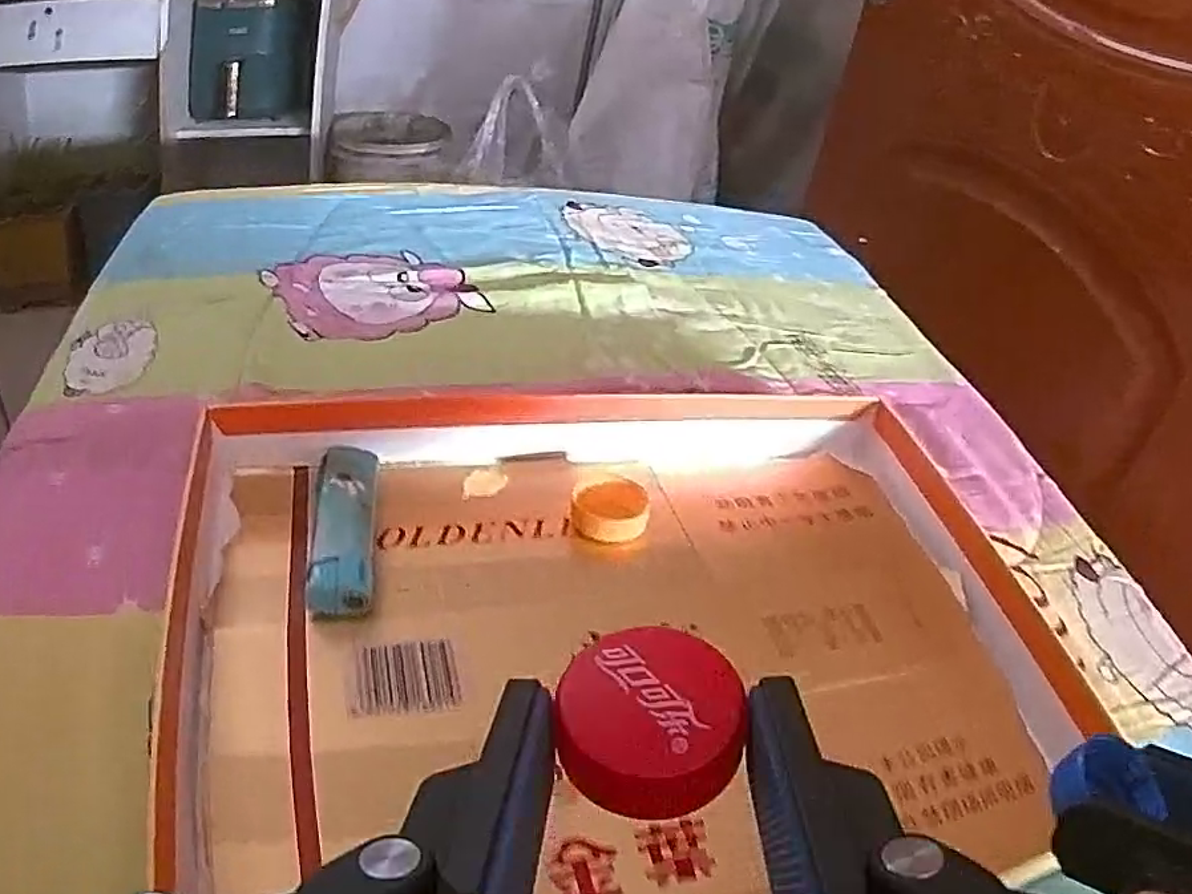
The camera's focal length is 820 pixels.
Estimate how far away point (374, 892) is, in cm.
7.3
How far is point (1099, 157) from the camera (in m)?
0.629
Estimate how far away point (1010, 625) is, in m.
0.299
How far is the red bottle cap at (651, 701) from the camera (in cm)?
12.8
